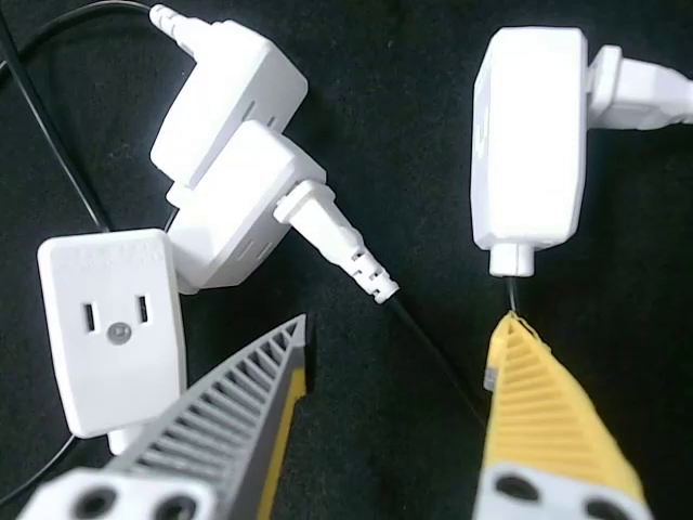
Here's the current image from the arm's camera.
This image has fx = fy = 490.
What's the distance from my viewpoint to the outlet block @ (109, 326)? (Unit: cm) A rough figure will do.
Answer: about 12 centimetres
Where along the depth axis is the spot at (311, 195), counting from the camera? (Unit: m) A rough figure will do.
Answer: about 0.13 metres
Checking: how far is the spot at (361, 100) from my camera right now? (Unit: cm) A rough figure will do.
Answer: about 16 centimetres
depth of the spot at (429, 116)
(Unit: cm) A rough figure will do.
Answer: about 15 centimetres
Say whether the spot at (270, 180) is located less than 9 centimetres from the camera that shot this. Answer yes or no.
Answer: no
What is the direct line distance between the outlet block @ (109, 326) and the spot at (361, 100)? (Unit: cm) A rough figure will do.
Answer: about 10 centimetres
